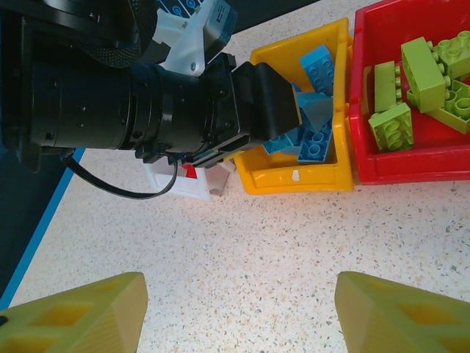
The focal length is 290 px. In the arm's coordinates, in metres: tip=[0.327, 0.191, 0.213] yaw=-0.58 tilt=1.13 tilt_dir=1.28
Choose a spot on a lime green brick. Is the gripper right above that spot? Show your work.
Lime green brick: at (423, 71)
Going straight down, the gripper lands at: (366, 335)
Offset right in the image ≈ 0.108 m
Offset up in the image ≈ 0.194 m
Image right, in the arm's axes = (cos(yaw), sin(yaw)) = (cos(-0.58), sin(-0.58)) = (0.836, -0.548)
Image up, in the arm's axes = (-sin(yaw), cos(yaw)) = (0.548, 0.836)
Move = offset right × image right + offset up × image up = 0.108 × (0.836, -0.548) + 0.194 × (0.548, 0.836) = (0.197, 0.103) m
Target = tip + move = (0.327, 0.191) + (0.197, 0.103) = (0.524, 0.294) m
Length of the move = √(0.197² + 0.103²) = 0.222 m
Lined up (within 0.02 m)? 0.222 ≥ 0.02, so no
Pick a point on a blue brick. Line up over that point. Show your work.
Blue brick: at (317, 62)
Going straight down, the gripper lands at: (366, 335)
Offset right in the image ≈ 0.027 m (measured in the arm's xy plane; from this camera angle, the point appears left of the landing spot)
Offset up in the image ≈ 0.260 m
Image right, in the arm's axes = (cos(yaw), sin(yaw)) = (cos(-0.58), sin(-0.58)) = (0.836, -0.548)
Image up, in the arm's axes = (-sin(yaw), cos(yaw)) = (0.548, 0.836)
Move = offset right × image right + offset up × image up = 0.027 × (0.836, -0.548) + 0.260 × (0.548, 0.836) = (0.165, 0.203) m
Target = tip + move = (0.327, 0.191) + (0.165, 0.203) = (0.492, 0.394) m
Length of the move = √(0.165² + 0.203²) = 0.262 m
Already lined up (within 0.02 m)? 0.262 ≥ 0.02, so no
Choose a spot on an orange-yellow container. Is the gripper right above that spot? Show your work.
Orange-yellow container: at (276, 173)
Going straight down, the gripper lands at: (366, 335)
Offset right in the image ≈ -0.044 m
Offset up in the image ≈ 0.152 m
Image right, in the arm's axes = (cos(yaw), sin(yaw)) = (cos(-0.58), sin(-0.58)) = (0.836, -0.548)
Image up, in the arm's axes = (-sin(yaw), cos(yaw)) = (0.548, 0.836)
Move = offset right × image right + offset up × image up = -0.044 × (0.836, -0.548) + 0.152 × (0.548, 0.836) = (0.047, 0.151) m
Target = tip + move = (0.327, 0.191) + (0.047, 0.151) = (0.374, 0.342) m
Length of the move = √(0.047² + 0.151²) = 0.158 m
Lined up (within 0.02 m)? 0.158 ≥ 0.02, so no
